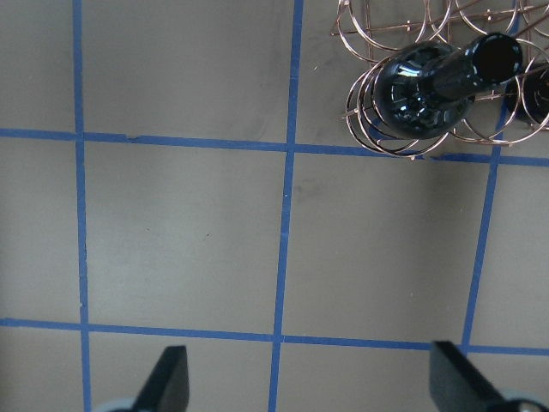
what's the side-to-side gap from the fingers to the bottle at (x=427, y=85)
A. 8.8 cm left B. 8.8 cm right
B

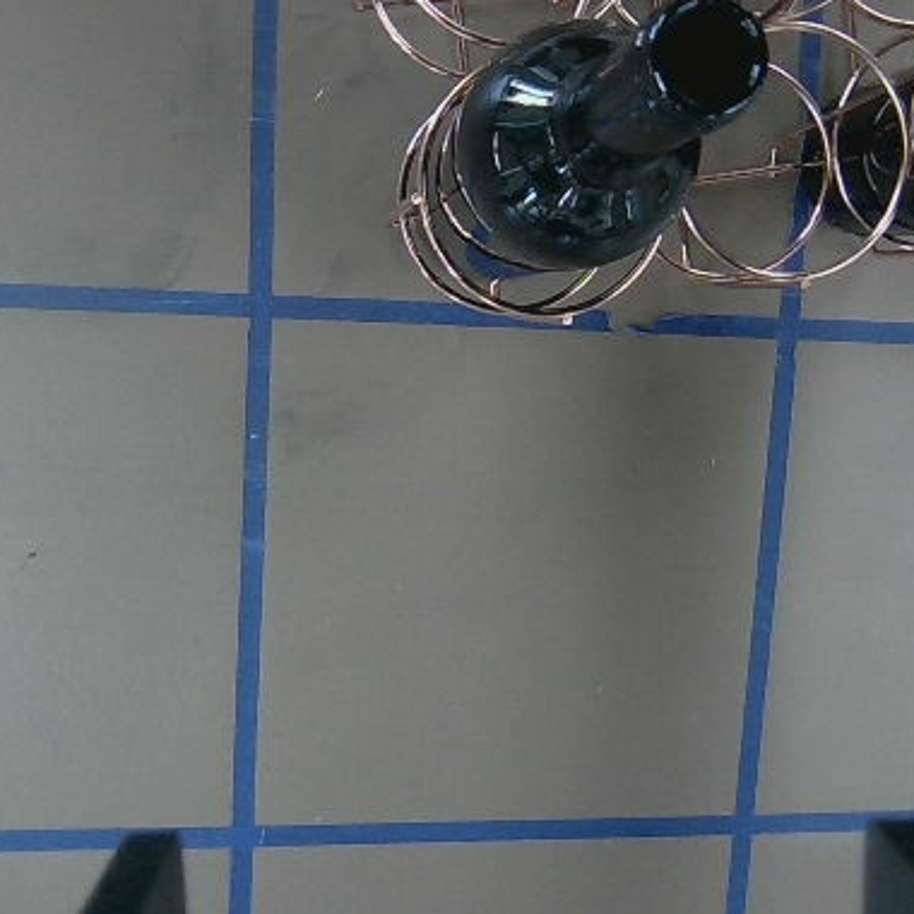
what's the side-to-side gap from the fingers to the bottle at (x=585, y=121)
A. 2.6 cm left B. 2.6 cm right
B

